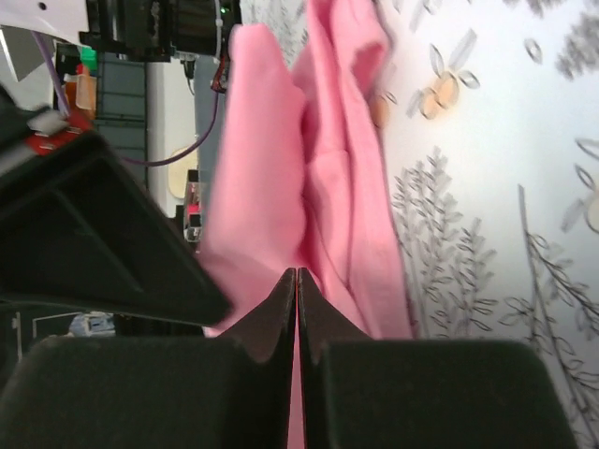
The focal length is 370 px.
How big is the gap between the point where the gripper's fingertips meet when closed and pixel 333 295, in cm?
1.9

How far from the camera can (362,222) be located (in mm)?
148

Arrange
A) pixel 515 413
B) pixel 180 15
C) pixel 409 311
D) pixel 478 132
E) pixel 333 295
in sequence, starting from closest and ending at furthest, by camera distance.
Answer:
pixel 515 413, pixel 478 132, pixel 409 311, pixel 333 295, pixel 180 15

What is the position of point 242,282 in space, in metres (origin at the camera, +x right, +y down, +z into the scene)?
(-0.024, 0.023, 0.154)

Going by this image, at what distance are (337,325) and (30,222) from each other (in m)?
0.120

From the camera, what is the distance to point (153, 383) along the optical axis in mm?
31

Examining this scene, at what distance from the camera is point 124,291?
0.141m

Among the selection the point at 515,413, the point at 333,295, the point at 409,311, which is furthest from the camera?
the point at 333,295

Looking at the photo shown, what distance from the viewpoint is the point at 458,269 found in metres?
0.109

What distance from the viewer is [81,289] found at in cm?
13.8

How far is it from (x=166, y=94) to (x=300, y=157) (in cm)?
249.5

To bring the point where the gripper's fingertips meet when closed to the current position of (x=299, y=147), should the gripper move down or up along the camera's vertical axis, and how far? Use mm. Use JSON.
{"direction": "up", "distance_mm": 57}

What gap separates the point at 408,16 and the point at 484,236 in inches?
3.24

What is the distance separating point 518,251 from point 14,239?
0.165 meters

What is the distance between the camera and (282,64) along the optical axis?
0.173 metres

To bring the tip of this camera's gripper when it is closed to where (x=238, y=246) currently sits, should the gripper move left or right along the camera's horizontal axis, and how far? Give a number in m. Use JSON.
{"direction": "left", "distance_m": 0.024}

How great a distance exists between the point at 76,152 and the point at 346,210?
0.103 m

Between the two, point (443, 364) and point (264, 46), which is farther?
point (264, 46)

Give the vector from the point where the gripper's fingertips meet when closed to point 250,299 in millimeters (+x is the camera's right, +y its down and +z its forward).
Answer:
(-19, 11, 5)

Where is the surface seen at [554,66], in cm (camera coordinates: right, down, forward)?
(5.7, -3.6, 8.1)

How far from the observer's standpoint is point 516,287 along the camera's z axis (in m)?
0.091

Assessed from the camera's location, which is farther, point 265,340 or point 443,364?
point 265,340

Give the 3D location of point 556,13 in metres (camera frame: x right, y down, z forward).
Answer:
(0.057, -0.048, 0.081)

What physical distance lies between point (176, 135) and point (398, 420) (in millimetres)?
2530

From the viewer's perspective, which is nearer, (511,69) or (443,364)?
(443,364)

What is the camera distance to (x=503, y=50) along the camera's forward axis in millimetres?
93

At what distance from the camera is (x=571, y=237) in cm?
7.9
